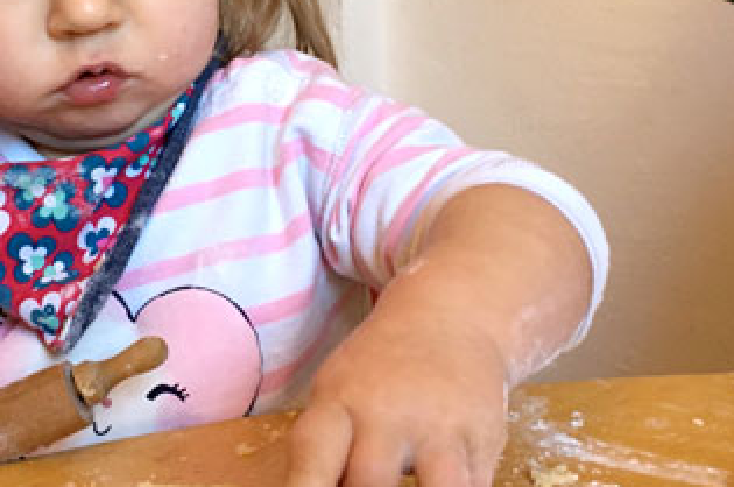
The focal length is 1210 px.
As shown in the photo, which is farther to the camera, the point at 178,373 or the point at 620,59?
the point at 620,59

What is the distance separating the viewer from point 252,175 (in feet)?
2.98

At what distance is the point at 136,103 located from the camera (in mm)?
854

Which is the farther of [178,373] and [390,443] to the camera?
[178,373]

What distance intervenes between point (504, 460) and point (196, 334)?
1.07 ft

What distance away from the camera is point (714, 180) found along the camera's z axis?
1389mm

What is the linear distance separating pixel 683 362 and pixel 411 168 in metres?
0.77

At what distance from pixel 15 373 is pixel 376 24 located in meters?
0.88

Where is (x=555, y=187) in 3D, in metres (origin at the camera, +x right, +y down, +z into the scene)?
(0.11, -0.03, 0.70)

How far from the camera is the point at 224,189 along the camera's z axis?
91cm

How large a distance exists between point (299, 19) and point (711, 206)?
1.89 feet

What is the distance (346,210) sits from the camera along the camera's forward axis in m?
0.85

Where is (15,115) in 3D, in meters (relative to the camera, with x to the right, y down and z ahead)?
(-0.25, -0.09, 0.83)

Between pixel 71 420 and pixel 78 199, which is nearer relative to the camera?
pixel 71 420

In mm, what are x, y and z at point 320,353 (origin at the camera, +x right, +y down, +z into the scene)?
(-37, 85, 955)

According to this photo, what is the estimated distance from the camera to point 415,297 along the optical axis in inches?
21.8

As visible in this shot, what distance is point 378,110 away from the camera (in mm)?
872

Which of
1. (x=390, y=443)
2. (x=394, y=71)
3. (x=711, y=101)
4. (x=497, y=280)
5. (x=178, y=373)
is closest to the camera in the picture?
(x=390, y=443)

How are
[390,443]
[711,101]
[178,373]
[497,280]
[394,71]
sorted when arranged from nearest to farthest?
[390,443]
[497,280]
[178,373]
[711,101]
[394,71]

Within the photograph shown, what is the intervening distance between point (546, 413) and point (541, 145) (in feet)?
2.83

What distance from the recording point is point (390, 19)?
1.61m

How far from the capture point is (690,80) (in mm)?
1384

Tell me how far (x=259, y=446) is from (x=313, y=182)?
11.5 inches
